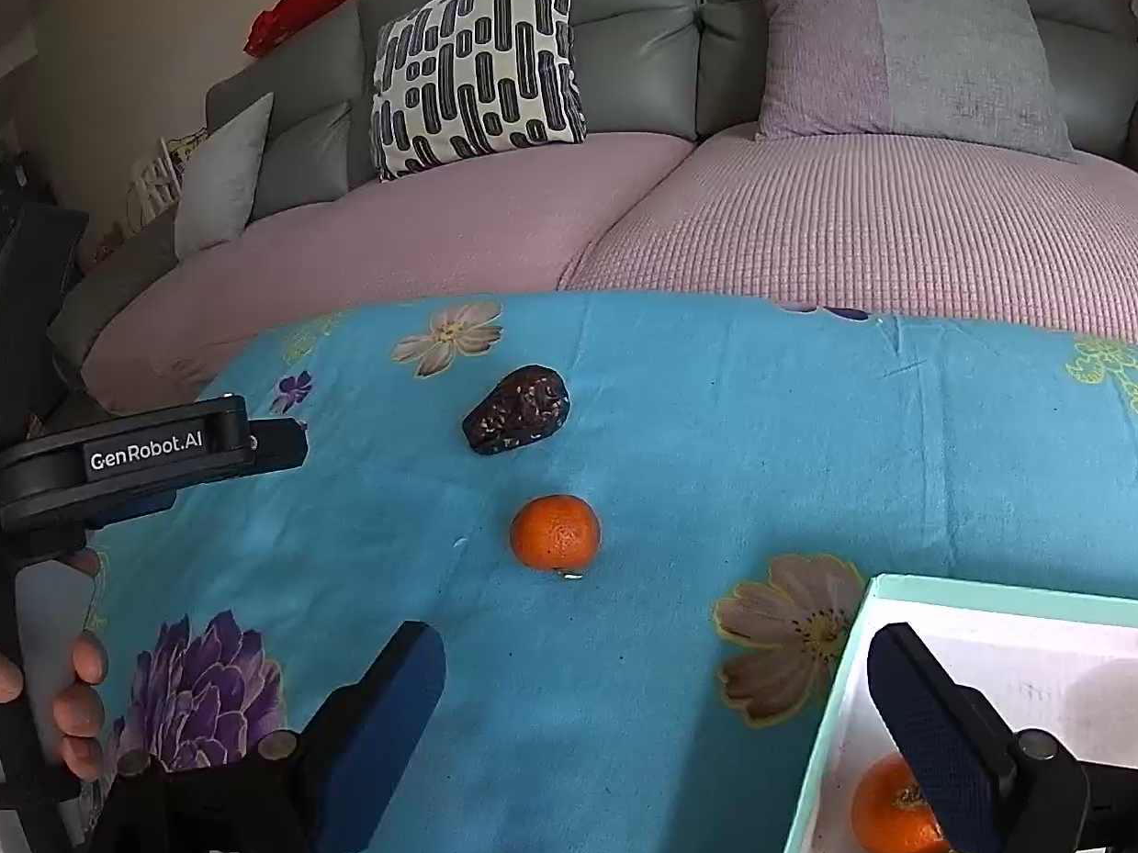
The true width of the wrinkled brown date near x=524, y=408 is 0.035 m.
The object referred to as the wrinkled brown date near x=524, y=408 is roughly 0.056 m long.
